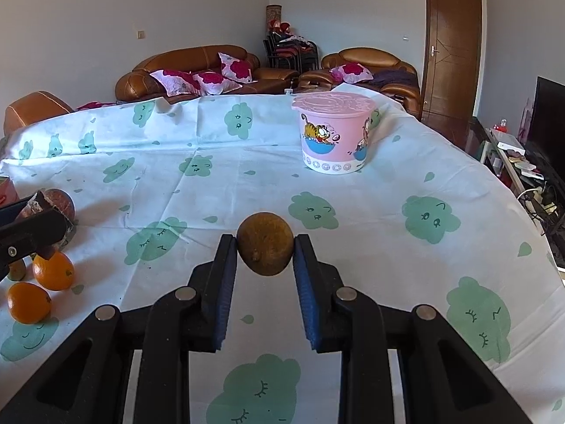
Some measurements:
How wide must the gripper open to fit around the round brown fruit located at x=265, y=237 in mm? Answer: 24 millimeters
What is the Euclidean distance between the round brown fruit located at x=265, y=237 and the large orange located at x=54, y=273 in mm? Answer: 176 millimeters
